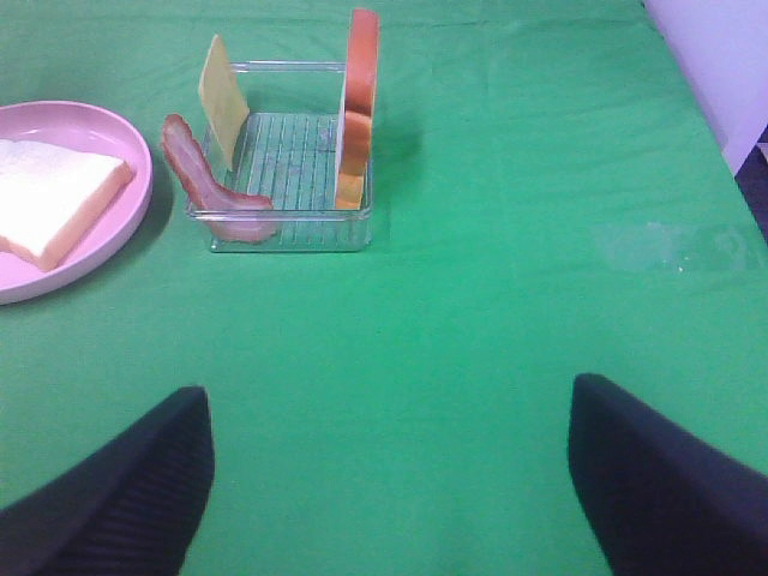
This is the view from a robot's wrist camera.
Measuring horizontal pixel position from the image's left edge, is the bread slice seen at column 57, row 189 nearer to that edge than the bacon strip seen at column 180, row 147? yes
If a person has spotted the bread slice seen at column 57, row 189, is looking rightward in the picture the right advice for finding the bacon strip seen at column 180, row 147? yes
